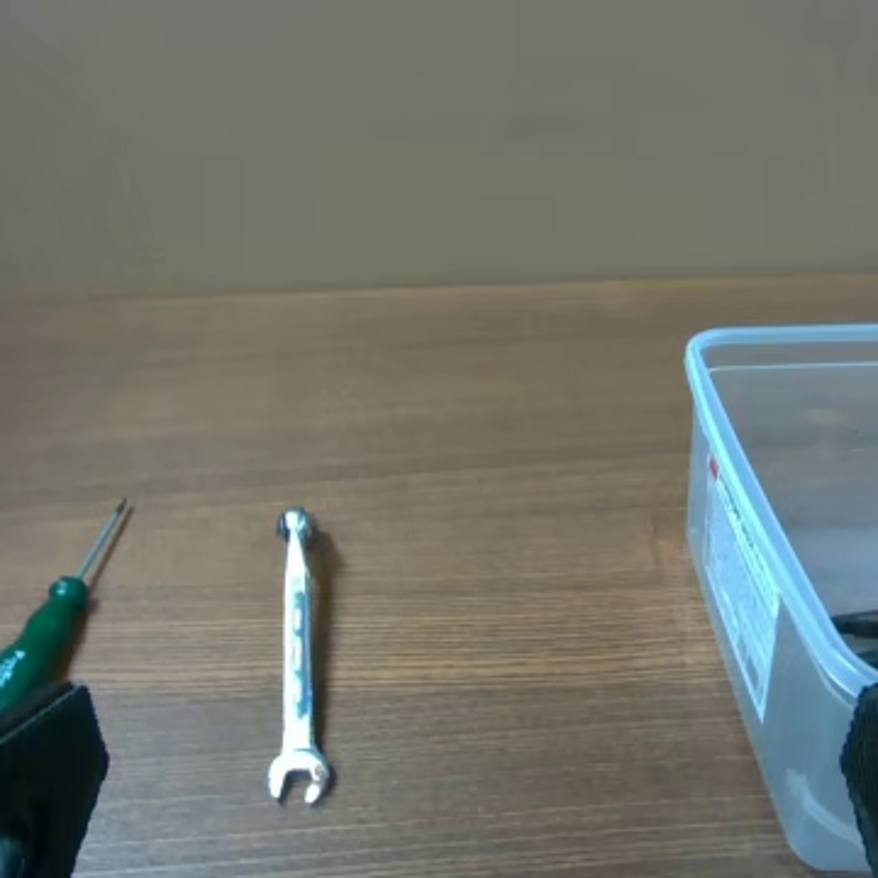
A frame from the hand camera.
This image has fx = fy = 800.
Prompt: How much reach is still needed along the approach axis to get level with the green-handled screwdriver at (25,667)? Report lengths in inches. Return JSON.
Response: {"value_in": 6.2}

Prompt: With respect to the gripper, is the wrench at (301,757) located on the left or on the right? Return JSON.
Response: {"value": "left"}

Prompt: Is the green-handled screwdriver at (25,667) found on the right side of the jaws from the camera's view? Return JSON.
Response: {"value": false}

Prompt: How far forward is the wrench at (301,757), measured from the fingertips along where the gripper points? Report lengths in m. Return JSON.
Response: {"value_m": 0.124}

